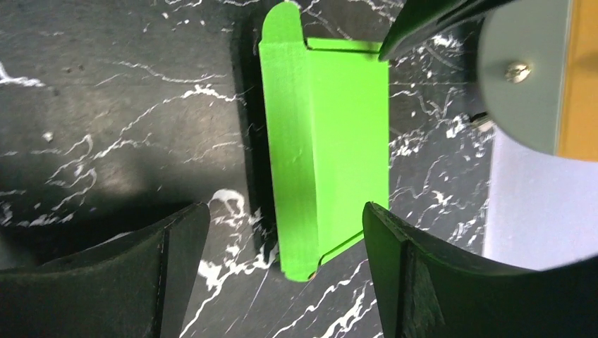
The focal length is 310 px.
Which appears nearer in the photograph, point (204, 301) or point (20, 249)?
point (20, 249)

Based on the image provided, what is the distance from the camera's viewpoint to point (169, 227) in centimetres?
10.5

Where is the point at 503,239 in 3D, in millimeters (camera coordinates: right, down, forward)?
(363, 120, 540)

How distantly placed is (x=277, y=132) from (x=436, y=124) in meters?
0.241

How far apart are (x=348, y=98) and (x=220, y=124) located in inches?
2.94

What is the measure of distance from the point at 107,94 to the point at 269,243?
11.6 cm

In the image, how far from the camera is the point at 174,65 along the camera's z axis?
0.439 ft

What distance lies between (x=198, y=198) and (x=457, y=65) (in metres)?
0.336

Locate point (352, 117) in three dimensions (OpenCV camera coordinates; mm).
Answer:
(31, -32, 183)

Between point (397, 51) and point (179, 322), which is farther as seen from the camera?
point (397, 51)

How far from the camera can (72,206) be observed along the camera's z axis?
0.378ft

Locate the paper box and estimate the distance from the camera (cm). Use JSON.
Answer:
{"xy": [332, 162], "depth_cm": 17.4}

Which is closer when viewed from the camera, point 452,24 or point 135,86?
point 135,86

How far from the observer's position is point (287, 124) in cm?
15.5

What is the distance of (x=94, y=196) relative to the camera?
0.393 ft

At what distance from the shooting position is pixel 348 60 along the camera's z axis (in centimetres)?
17.4

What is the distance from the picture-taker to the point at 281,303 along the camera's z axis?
202 mm

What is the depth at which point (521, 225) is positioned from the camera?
51.6 cm
